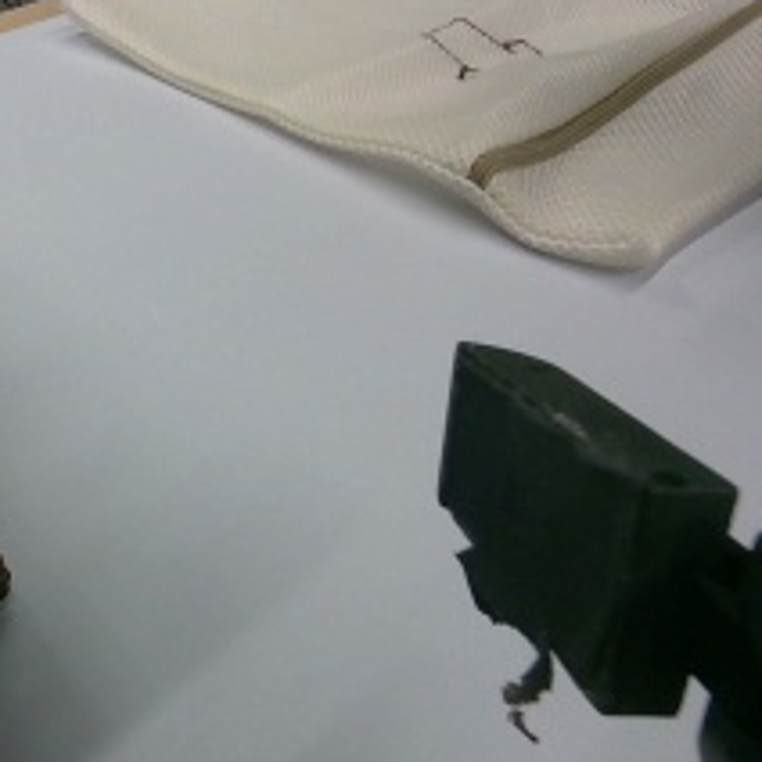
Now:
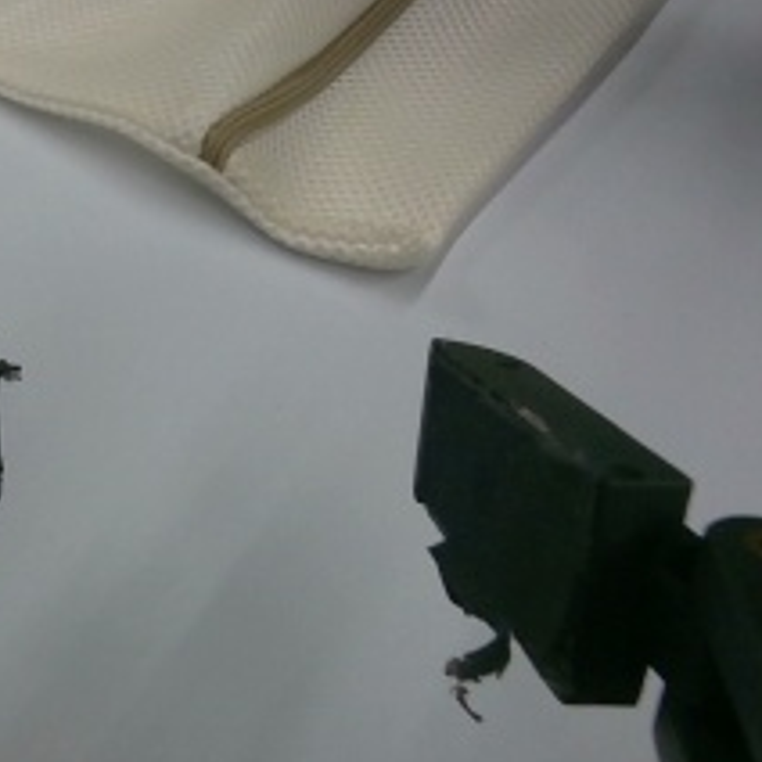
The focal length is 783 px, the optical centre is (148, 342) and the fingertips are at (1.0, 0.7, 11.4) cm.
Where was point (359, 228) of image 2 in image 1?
[593, 231]
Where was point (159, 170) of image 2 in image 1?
[432, 193]
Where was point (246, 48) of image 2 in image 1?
[504, 113]
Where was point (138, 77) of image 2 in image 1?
[417, 127]
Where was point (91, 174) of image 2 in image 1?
[379, 190]
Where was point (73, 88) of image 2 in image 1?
[366, 131]
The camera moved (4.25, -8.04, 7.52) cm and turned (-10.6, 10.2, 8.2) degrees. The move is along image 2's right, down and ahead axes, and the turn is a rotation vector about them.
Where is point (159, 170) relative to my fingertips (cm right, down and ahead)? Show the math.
Same point in image 1: (432, 193)
Lens distortion: small
Without the rotation = (432, 193) rotated by (10.6, -10.2, -8.2) degrees = (260, 16)
Parallax in y = 16 - 170 = -154 px
Pixels from centre = 16 - 342 = -326 px
Depth = (focal length × move down - pixels from centre × move ahead) / parallax = (783 × (-8.04) - (-326) × 7.52) / (-154) = (-6295.32 - (-2451.52)) / (-154) = -3843.8 / (-154) = 25.0 cm
Right of the camera = (x - centre x) × depth / focal length = (159 - 148) × 25.0 / 783 = 0.4 cm
Down from the camera = (y - centre y) × depth / focal length = (170 - 342) × 25.0 / 783 = -5.5 cm
From the fingertips = (right, down, depth) - fingertips = (0.4, -5.5, 25.0) - (1.0, 0.7, 11.4) = (-0.6, -6.2, 13.6) cm
Between the fingers? no
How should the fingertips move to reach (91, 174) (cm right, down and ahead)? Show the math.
Same point in image 1: (379, 190)
Lens distortion: small
Without the rotation = (379, 190) rotated by (10.6, -10.2, -8.2) degrees = (208, 18)
Parallax in y = 18 - 174 = -156 px
Pixels from centre = 18 - 342 = -324 px
Depth = (focal length × move down - pixels from centre × move ahead) / parallax = (783 × (-8.04) - (-324) × 7.52) / (-156) = (-6295.32 - (-2436.48)) / (-156) = -3858.84 / (-156) = 24.7 cm
Right of the camera = (x - centre x) × depth / focal length = (91 - 148) × 24.7 / 783 = -1.8 cm
Down from the camera = (y - centre y) × depth / focal length = (174 - 342) × 24.7 / 783 = -5.3 cm
From the fingertips = (right, down, depth) - fingertips = (-1.8, -5.3, 24.7) - (1.0, 0.7, 11.4) = (-2.8, -6.0, 13.3) cm
Between the fingers? no
